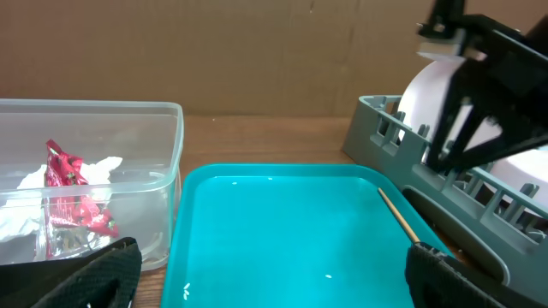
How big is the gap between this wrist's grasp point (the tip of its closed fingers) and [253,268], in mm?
202

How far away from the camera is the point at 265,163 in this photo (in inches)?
18.02

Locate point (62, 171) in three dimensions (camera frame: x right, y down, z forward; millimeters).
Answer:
(-219, 17, 283)

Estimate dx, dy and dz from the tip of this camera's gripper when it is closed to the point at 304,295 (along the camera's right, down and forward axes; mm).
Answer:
(28, 98, 164)

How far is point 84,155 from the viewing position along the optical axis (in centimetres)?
36.5

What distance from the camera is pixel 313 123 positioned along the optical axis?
24.53 inches

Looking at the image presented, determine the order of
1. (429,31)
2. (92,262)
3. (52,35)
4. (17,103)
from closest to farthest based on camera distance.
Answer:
1. (92,262)
2. (429,31)
3. (17,103)
4. (52,35)

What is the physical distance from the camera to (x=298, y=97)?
62.3cm

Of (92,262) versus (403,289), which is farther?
(403,289)

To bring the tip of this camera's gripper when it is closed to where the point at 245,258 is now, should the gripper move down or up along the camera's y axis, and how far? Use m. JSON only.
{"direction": "down", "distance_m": 0.074}

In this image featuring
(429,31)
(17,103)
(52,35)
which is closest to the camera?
(429,31)

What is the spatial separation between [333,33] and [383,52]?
0.129 meters

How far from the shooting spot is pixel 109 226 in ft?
0.777

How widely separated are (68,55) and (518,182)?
2.368ft

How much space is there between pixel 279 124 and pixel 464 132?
390 mm

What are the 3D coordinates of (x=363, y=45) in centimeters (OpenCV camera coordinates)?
(18.9, -23.4, 59.3)

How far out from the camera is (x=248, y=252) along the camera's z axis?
11.66 inches

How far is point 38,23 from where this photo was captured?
1.510ft

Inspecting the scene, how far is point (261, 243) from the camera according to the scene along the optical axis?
0.308 metres

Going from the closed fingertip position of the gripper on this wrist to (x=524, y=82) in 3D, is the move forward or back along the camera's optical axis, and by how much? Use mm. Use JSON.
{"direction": "forward", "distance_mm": 78}

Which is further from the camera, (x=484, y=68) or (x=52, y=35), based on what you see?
(x=52, y=35)

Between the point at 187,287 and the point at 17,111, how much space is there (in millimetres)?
286

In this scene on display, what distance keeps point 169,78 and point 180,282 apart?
416 millimetres

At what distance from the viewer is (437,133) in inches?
8.96

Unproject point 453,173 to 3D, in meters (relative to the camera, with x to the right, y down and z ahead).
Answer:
(0.219, 0.022, 0.339)

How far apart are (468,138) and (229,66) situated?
1.444 feet

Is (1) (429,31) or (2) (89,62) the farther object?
(2) (89,62)
